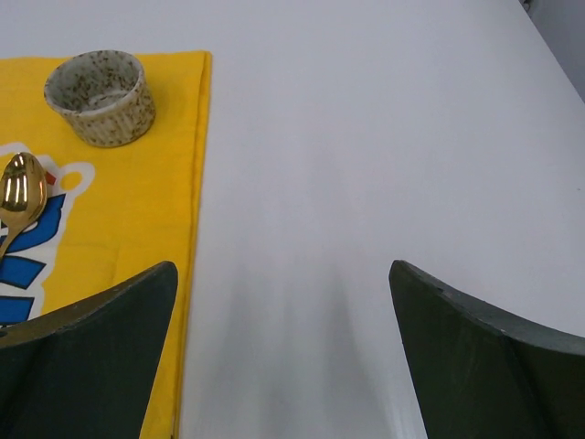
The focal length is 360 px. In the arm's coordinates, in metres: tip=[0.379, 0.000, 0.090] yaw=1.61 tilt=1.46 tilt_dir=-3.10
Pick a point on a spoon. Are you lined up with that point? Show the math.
Spoon: at (23, 183)
Going straight down, the gripper lands at: (287, 324)
Offset right in the picture ≈ -0.179 m
Offset up in the picture ≈ 0.090 m
Picture right, in the arm's axes = (cos(yaw), sin(yaw)) = (cos(1.61), sin(1.61)) = (-0.039, 0.999)
Picture up, in the arm's axes = (-sin(yaw), cos(yaw)) = (-0.999, -0.039)
Move = offset right × picture right + offset up × picture up = -0.179 × (-0.039, 0.999) + 0.090 × (-0.999, -0.039) = (-0.083, -0.182) m
New position = tip + move = (0.379, 0.000) + (-0.083, -0.182) = (0.296, -0.182) m
Length of the move = √((-0.083)² + (-0.182)²) = 0.200 m
Lined up (within 0.02 m)? 0.200 ≥ 0.02, so no
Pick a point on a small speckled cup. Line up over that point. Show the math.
Small speckled cup: at (98, 91)
Going straight down, the gripper lands at: (287, 324)
Offset right in the picture ≈ -0.159 m
Offset up in the picture ≈ 0.191 m
Picture right, in the arm's axes = (cos(yaw), sin(yaw)) = (cos(1.61), sin(1.61)) = (-0.039, 0.999)
Picture up, in the arm's axes = (-sin(yaw), cos(yaw)) = (-0.999, -0.039)
Move = offset right × picture right + offset up × picture up = -0.159 × (-0.039, 0.999) + 0.191 × (-0.999, -0.039) = (-0.185, -0.166) m
New position = tip + move = (0.379, 0.000) + (-0.185, -0.166) = (0.194, -0.166) m
Length of the move = √((-0.185)² + (-0.166)²) = 0.249 m
Lined up before moving (within 0.02 m)? 0.249 ≥ 0.02, so no
